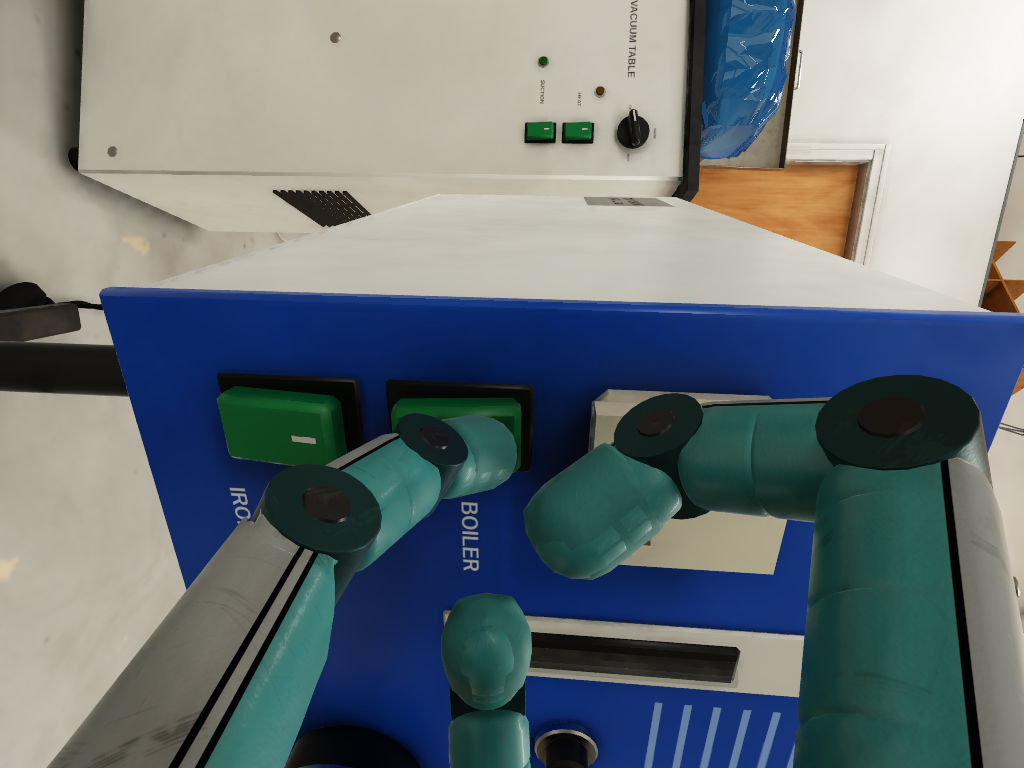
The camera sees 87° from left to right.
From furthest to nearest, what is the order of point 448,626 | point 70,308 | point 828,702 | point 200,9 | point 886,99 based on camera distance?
point 886,99 > point 200,9 > point 70,308 > point 448,626 > point 828,702

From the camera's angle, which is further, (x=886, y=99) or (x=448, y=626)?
(x=886, y=99)

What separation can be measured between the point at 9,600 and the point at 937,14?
3217 mm

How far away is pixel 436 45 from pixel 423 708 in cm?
79.0

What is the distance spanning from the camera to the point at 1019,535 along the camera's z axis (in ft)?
10.719

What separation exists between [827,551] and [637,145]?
729 mm

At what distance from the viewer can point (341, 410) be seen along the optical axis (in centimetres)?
15.1

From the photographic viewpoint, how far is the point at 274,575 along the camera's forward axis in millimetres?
67

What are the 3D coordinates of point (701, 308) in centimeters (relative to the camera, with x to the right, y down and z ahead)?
(4.9, -1.9, 13.9)

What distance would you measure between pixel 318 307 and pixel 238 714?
11.0 centimetres

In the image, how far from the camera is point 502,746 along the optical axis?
117 mm

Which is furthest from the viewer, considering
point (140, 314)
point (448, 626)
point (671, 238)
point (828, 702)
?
point (671, 238)

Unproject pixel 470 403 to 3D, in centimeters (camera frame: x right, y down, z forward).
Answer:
(-1.1, 0.5, 14.6)

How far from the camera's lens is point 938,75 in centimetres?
215.1

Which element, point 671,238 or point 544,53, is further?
point 544,53

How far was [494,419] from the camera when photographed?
0.138 m

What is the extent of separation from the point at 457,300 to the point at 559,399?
39mm

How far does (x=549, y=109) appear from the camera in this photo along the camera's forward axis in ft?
2.366

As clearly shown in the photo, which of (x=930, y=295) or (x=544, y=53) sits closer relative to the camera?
(x=930, y=295)

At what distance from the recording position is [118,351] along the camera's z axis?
0.157 meters

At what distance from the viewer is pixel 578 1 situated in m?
0.718

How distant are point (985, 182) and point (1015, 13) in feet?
2.016

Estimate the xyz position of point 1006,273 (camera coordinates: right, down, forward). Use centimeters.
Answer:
(315.9, -70.6, 343.8)
